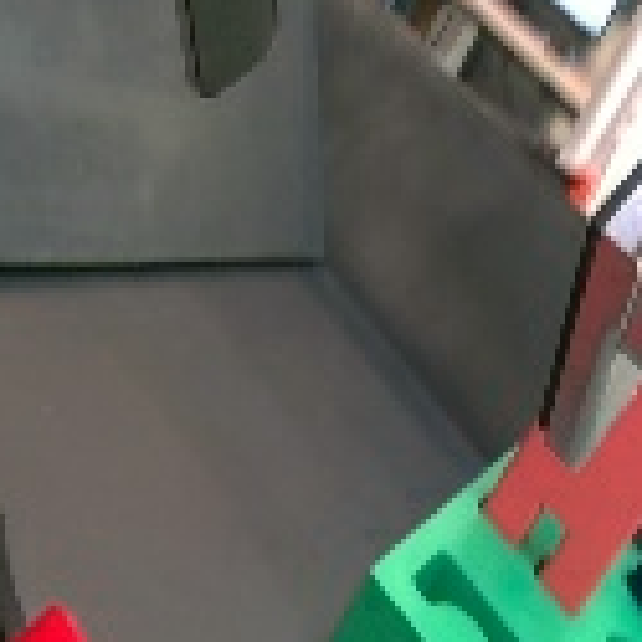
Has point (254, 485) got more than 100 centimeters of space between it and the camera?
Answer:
No.
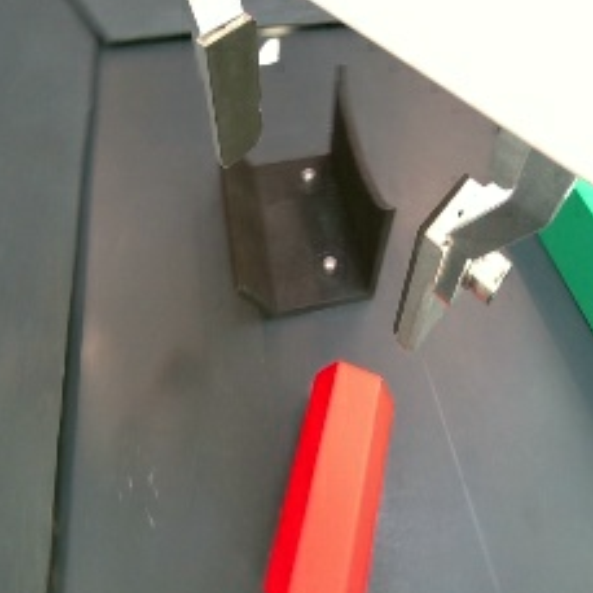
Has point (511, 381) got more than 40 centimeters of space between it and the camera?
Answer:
No.
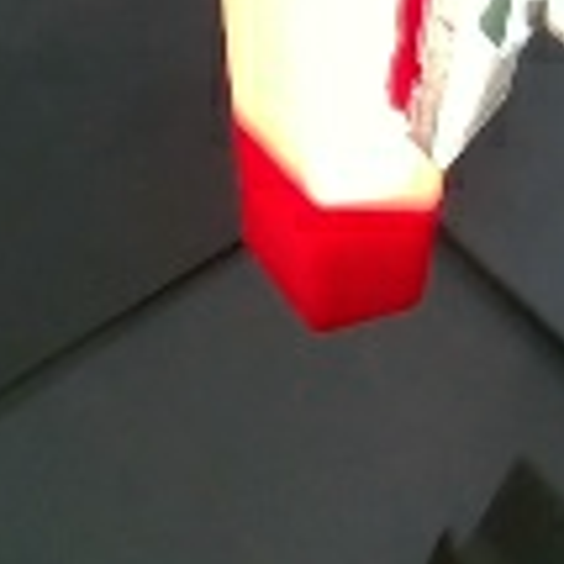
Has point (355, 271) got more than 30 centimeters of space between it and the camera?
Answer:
No.
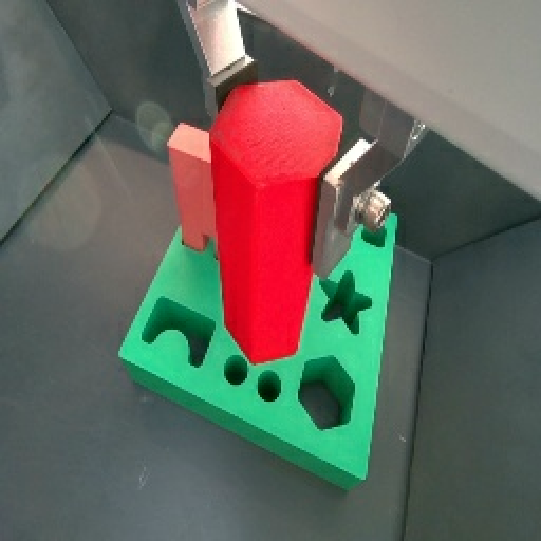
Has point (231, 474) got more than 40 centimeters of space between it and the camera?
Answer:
No.
